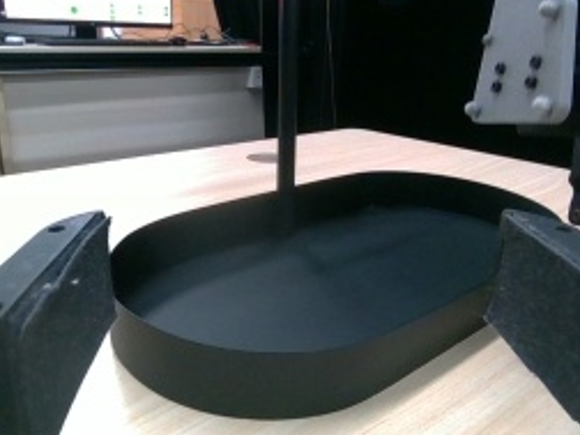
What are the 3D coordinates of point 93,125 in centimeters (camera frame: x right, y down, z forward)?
(-55.5, -25.9, 135.7)

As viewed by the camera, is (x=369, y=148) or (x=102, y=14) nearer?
(x=369, y=148)

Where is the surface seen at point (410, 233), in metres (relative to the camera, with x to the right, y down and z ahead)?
(0.086, 0.012, 0.369)

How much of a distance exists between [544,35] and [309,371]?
0.463ft

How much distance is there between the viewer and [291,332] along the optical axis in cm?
24.2

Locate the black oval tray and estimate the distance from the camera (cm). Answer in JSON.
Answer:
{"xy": [258, 374], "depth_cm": 17.9}

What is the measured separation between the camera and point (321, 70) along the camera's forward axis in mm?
1449

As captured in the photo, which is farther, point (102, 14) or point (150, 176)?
point (102, 14)

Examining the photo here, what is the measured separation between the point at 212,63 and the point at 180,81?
0.112m

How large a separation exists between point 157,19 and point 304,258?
162.9cm

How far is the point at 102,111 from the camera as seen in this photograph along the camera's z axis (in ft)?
4.455

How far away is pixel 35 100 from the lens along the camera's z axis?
1.259 metres

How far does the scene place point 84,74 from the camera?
130.0 centimetres

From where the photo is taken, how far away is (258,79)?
1576 mm

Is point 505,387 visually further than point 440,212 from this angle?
No

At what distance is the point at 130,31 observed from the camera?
67.69 inches

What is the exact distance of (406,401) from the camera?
0.201 meters

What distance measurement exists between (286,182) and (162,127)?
1.223 meters
